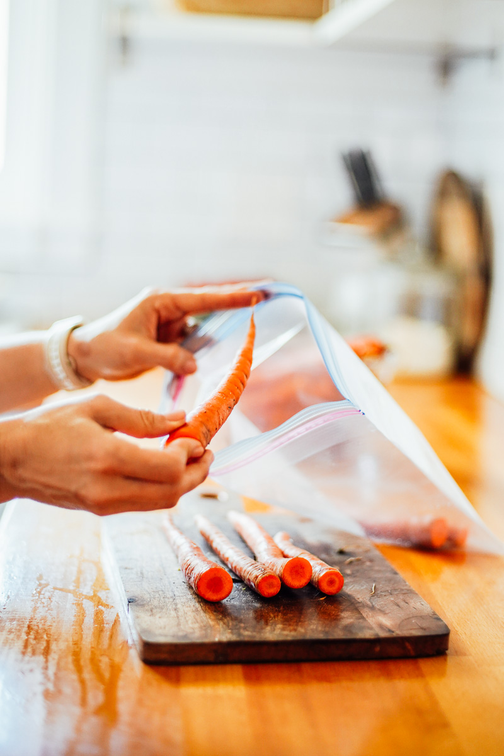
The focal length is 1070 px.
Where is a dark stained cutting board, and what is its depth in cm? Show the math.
Location: (258, 618)
Edge pixels: (113, 576), (449, 630)
Apparent span = sqrt((449 - 113)**2 + (630 - 576)**2) = 340 px
Physical span ~ 23.9 cm
Distance from the camera = focal length * physical span / apparent span = 1070 * 23.9 / 340 = 75.2 cm
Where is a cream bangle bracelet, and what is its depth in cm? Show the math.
Location: (61, 355)
Edge pixels: (59, 320), (67, 390)
Apparent span = sqrt((67 - 59)**2 + (390 - 320)**2) = 70 px
Physical span ~ 6.6 cm
Distance from the camera = focal length * physical span / apparent span = 1070 * 6.6 / 70 = 100.9 cm
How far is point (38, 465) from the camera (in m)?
0.720
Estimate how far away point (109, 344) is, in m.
0.986
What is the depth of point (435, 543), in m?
0.883
